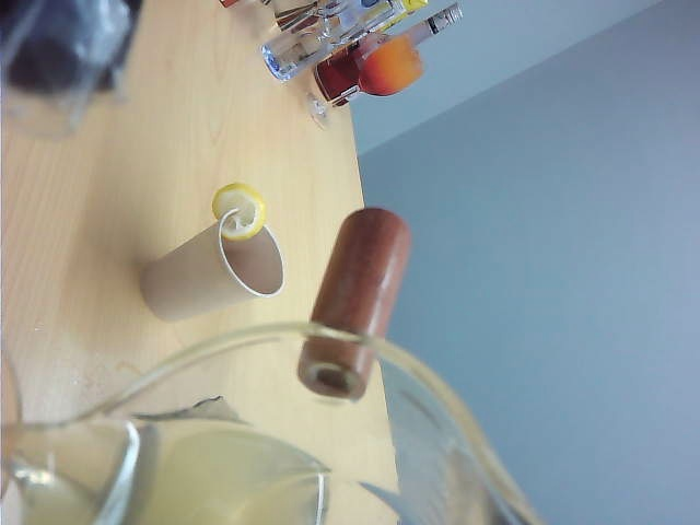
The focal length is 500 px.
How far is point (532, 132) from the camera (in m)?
2.17
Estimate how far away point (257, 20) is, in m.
0.81
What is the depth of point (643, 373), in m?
1.53
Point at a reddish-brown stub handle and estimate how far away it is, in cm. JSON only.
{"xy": [358, 292], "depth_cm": 10.3}
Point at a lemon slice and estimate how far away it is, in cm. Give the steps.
Pixel: (244, 223)
Edge pixels: (229, 185), (250, 237)
Span in the image = √((250 − 229)² + (237 − 185)²) = 56 px
Actual span ≈ 4.3 cm
Distance = focal length × actual span ÷ span in the image = 500 × 4.3 ÷ 56 = 38.4 cm
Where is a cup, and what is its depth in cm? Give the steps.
Pixel: (210, 273)
Edge pixels: (140, 282), (278, 247)
Span in the image = √((278 − 140)² + (282 − 247)²) = 142 px
Actual span ≈ 11.1 cm
Distance = focal length × actual span ÷ span in the image = 500 × 11.1 ÷ 142 = 39.1 cm
